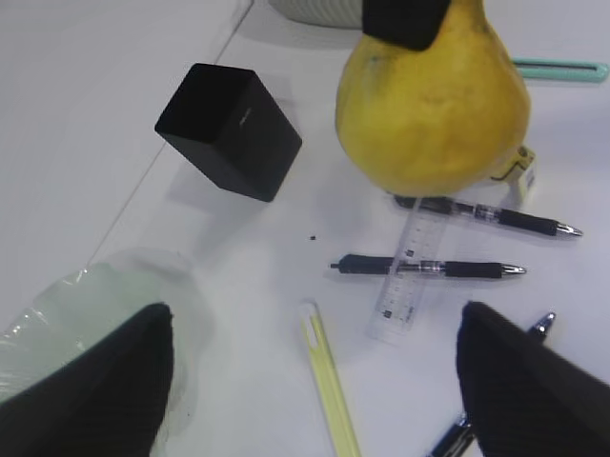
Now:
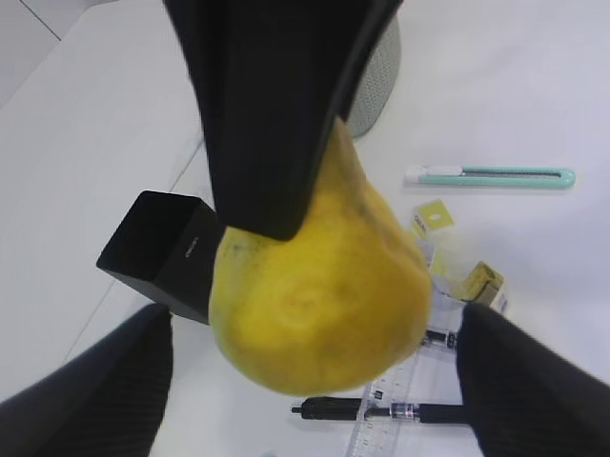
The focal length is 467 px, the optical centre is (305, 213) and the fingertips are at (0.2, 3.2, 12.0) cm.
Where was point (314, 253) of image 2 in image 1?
[446, 60]
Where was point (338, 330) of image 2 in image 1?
[463, 124]
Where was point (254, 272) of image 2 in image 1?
[392, 78]
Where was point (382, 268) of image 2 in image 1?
[501, 76]
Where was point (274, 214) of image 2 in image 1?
[419, 23]
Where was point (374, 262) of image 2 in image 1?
[495, 70]
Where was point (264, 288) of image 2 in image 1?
[400, 90]
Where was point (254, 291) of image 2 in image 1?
[391, 93]
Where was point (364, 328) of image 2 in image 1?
[484, 125]
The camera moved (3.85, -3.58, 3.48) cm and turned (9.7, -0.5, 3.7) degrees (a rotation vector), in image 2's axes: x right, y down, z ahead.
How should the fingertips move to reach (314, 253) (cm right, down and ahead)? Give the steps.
Same point in image 1: (446, 60)
Lens distortion: small
Corrected for the turn = (446, 60) rotated by (-9.7, 0.5, -3.7) degrees = (437, 135)
Parallax in x = 437 - 314 = 123 px
Pixels from centre = 437 - 305 = 132 px
Depth = (focal length * move right - pixels from centre * move ahead) / parallax = (467 * 3.85 - 132 * 3.48) / 123 = (1797.95 - 459.36) / 123 = 1338.59 / 123 = 10.9 cm
Right of the camera = (x - centre x) * depth / focal length = (314 - 305) * 10.9 / 467 = 0.2 cm
Down from the camera = (y - centre y) * depth / focal length = (253 - 213) * 10.9 / 467 = 0.9 cm
From the fingertips = (right, down, depth) - fingertips = (0.2, 0.9, 10.9) - (0.2, 3.2, 12.0) = (0.0, -2.3, -1.1) cm
If I closed now, would that point be between the fingertips? no
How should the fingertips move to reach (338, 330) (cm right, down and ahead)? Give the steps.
Same point in image 1: (463, 124)
Lens distortion: small
Corrected for the turn = (463, 124) rotated by (-9.7, 0.5, -3.7) degrees = (461, 194)
Parallax in y = 194 - 330 = -136 px
Pixels from centre = 194 - 213 = -19 px
Depth = (focal length * move down - pixels from centre * move ahead) / parallax = (467 * (-3.58) - (-19) * 3.48) / (-136) = (-1671.86 - (-66.12)) / (-136) = -1605.74 / (-136) = 11.8 cm
Right of the camera = (x - centre x) * depth / focal length = (338 - 305) * 11.8 / 467 = 0.8 cm
Down from the camera = (y - centre y) * depth / focal length = (330 - 213) * 11.8 / 467 = 3.0 cm
From the fingertips = (right, down, depth) - fingertips = (0.8, 3.0, 11.8) - (0.2, 3.2, 12.0) = (0.6, -0.2, -0.2) cm
If I closed now, would that point be between the fingertips? yes
